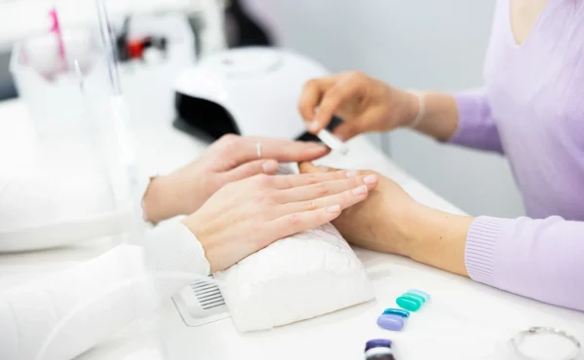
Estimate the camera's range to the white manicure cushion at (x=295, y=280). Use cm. approximately 97.7 centimeters
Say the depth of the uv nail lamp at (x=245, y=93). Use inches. approximately 53.8 inches
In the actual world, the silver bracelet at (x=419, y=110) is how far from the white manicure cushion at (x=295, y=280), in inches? approximately 16.6 inches
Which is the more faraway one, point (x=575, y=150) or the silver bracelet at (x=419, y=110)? the silver bracelet at (x=419, y=110)
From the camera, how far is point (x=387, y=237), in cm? approximately 107.1 centimeters
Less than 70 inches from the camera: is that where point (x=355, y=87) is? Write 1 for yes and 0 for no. 1
